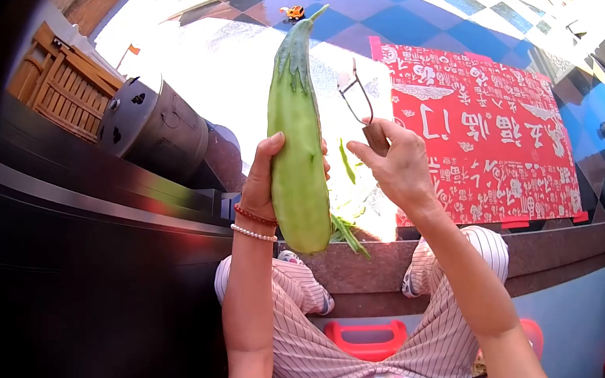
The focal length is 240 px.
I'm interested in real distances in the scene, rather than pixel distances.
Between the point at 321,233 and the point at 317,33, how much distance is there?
3.532 ft

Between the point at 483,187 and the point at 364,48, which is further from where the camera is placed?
the point at 364,48

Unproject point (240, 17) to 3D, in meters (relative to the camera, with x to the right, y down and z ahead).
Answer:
(-0.423, -0.986, 1.144)

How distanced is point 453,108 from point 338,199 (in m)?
0.589

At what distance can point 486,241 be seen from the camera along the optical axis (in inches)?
10.28

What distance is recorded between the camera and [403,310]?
66.0cm

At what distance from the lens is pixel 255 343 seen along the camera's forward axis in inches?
10.62

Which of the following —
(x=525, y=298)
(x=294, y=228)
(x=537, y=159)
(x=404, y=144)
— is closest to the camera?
(x=404, y=144)

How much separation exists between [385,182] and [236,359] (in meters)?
0.293

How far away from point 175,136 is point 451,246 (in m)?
0.817

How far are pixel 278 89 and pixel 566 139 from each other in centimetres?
142.4

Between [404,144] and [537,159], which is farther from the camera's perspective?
[537,159]

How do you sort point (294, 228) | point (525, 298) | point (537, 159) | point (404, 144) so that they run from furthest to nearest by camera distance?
point (537, 159) → point (525, 298) → point (294, 228) → point (404, 144)

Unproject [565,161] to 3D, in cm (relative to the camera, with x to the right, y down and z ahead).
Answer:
(125.4, -16.2, 65.5)

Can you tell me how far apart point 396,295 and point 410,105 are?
68.7cm

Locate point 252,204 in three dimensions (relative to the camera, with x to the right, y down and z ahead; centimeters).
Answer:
(-5.9, 1.8, 28.5)

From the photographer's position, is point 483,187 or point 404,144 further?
point 483,187

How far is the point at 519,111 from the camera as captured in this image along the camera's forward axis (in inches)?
29.21

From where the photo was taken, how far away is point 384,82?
0.863m

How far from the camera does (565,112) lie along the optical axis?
71.1 centimetres

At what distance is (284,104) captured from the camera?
24.6 centimetres

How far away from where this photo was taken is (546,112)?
2.343 feet

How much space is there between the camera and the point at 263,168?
25.7 cm
